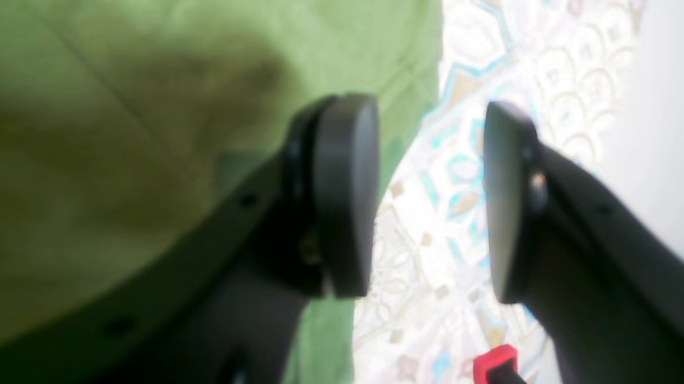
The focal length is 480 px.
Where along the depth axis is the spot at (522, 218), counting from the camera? approximately 8.3cm
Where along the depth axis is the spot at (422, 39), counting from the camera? approximately 21.3cm
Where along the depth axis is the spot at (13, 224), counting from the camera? approximately 17.2cm
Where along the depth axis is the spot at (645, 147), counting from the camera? approximately 29.8cm
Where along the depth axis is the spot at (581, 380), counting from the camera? approximately 7.7cm
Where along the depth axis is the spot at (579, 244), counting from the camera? approximately 7.0cm
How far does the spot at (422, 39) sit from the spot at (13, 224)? approximately 16.8cm
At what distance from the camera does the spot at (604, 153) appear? approximately 28.2cm
